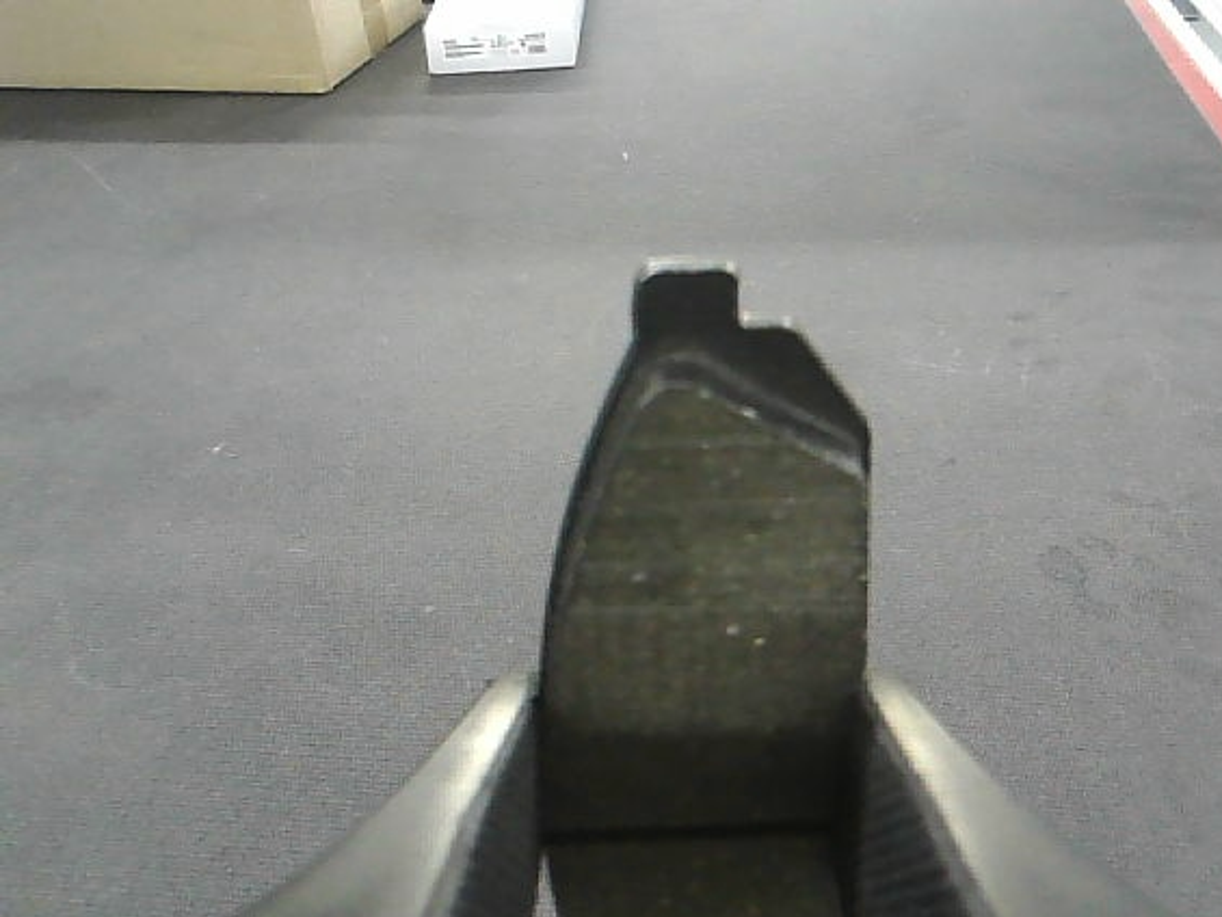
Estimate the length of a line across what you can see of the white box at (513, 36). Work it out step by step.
Actual size ≈ 14.1 cm
Endpoints: (424, 36), (578, 36)
Apparent size = 578 - 424 = 154 px
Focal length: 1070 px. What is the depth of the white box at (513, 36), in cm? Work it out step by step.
Distance = focal length × actual size / apparent size = 1070 × 14.1 / 154 = 98.0 cm
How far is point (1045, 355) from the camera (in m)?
0.592
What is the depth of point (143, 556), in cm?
49.5
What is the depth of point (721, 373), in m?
0.111
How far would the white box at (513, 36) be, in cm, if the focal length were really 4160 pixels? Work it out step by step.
Distance = focal length × actual size / apparent size = 4160 × 14.1 / 154 = 380.9 cm
